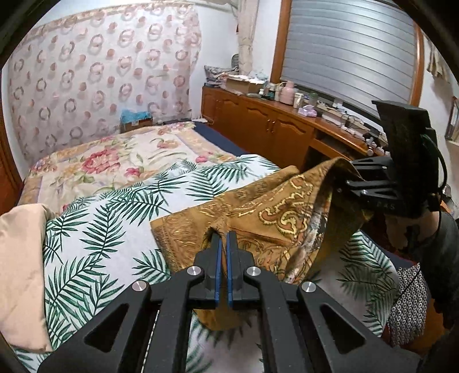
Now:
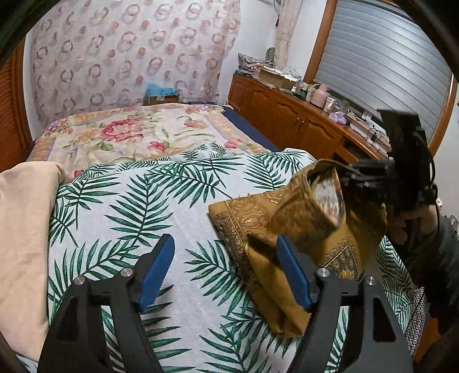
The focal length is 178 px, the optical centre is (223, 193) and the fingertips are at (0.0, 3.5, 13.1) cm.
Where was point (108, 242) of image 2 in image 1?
[82, 258]
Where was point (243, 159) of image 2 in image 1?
[188, 176]
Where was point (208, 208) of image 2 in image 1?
[150, 224]
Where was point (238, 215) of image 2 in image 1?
[171, 227]
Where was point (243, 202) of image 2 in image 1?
[177, 216]
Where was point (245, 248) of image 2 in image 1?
[171, 253]
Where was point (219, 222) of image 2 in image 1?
[156, 234]
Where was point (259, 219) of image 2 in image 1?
[186, 228]
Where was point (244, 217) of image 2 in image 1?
[175, 229]
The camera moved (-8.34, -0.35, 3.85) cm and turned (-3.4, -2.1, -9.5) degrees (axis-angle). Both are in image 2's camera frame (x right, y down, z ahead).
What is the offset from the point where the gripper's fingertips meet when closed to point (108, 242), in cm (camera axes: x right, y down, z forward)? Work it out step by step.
In image 1: (82, 258)
Lens distortion: too large to triangulate
Depth ≈ 14.9 cm
Right of the camera ≈ -11.9 cm
Down from the camera ≈ 5.1 cm
Offset = (right, down, depth) - fingertips = (-11.9, 5.1, 14.9) - (0.0, 3.5, 13.1) = (-11.9, 1.6, 1.8) cm
Between the fingers? no
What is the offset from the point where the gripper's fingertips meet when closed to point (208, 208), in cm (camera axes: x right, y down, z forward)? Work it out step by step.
In image 1: (150, 224)
Lens distortion: too large to triangulate
Depth ≈ 20.3 cm
Right of the camera = (x - centre x) · depth / focal length = (208 - 223) · 20.3 / 178 = -1.7 cm
Down from the camera = (y - centre y) · depth / focal length = (208 - 193) · 20.3 / 178 = 1.7 cm
Offset = (right, down, depth) - fingertips = (-1.7, 1.7, 20.3) - (0.0, 3.5, 13.1) = (-1.7, -1.8, 7.2) cm
Between the fingers? no
